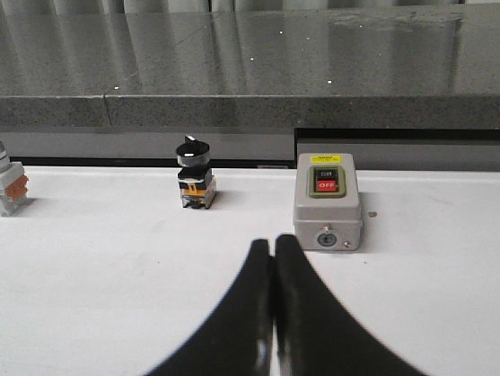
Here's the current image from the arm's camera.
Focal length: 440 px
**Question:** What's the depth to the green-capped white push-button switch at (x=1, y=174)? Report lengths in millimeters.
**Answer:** 452 millimeters, roughly.

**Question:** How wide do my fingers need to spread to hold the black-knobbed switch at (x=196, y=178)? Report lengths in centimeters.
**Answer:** Just about 3.4 centimeters.

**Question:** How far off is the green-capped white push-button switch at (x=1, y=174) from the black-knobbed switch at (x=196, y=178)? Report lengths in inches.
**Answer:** That's roughly 7.8 inches.

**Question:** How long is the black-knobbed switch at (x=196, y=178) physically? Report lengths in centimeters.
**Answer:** Estimated 7.7 centimeters.

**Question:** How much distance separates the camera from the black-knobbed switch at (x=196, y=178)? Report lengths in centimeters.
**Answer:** 45.1 centimeters, roughly.

